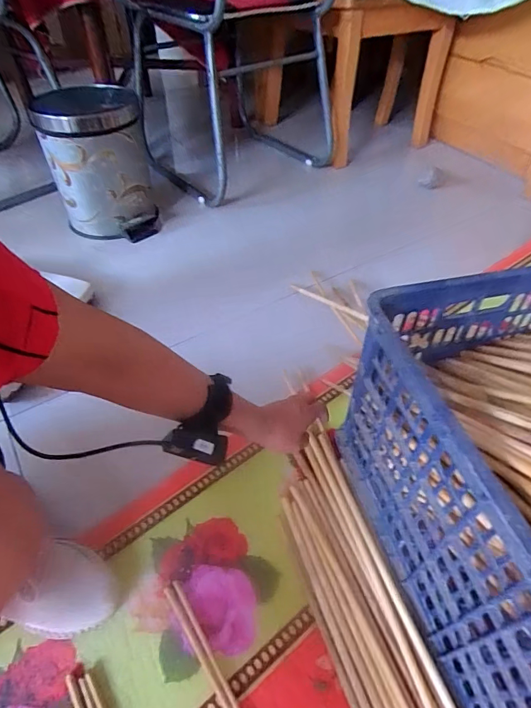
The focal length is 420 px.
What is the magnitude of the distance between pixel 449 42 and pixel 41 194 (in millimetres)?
1333

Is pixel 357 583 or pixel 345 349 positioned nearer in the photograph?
pixel 357 583

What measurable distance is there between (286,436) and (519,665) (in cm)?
31.5

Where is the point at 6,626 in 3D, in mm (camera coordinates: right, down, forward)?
(-308, 325, 500)

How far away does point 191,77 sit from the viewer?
1746mm

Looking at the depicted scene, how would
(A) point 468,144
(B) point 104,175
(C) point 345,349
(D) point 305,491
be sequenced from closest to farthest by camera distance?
(D) point 305,491 → (C) point 345,349 → (B) point 104,175 → (A) point 468,144

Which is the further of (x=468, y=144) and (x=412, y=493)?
(x=468, y=144)

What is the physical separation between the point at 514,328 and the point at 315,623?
18.61 inches

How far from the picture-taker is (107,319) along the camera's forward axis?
385 mm

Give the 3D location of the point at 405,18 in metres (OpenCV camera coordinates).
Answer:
(0.400, -0.958, 1.197)

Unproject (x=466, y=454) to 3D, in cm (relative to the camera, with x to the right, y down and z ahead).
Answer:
(16.5, 8.3, 34.5)

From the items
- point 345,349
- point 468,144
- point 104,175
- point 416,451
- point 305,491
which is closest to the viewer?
point 416,451

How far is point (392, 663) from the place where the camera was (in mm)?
472

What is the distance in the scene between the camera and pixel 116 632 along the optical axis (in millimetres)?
496

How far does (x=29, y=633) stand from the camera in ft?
1.611

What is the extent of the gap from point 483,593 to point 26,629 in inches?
19.73

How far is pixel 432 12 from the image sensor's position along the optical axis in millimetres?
1177

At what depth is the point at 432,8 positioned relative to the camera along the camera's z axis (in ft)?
3.720

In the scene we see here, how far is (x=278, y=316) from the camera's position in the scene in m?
0.894

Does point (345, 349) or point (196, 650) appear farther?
point (345, 349)

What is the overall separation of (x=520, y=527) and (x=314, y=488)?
0.338m

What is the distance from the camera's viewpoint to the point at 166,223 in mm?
1207

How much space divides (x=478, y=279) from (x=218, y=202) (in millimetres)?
884
